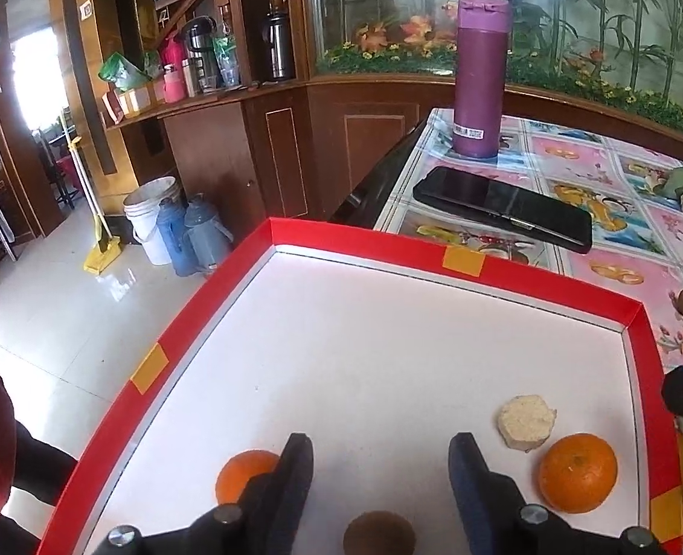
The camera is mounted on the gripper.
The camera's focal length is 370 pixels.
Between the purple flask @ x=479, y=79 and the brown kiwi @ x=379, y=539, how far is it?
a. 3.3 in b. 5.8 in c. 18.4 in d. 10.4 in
c
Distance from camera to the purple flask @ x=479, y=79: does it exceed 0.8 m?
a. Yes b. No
b
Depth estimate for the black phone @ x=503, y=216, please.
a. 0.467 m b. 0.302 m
b
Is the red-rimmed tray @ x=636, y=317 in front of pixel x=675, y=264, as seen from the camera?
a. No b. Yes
b
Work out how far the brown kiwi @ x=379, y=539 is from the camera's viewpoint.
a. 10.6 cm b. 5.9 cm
a
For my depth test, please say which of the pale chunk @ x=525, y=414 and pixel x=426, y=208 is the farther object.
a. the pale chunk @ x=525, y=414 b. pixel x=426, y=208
b
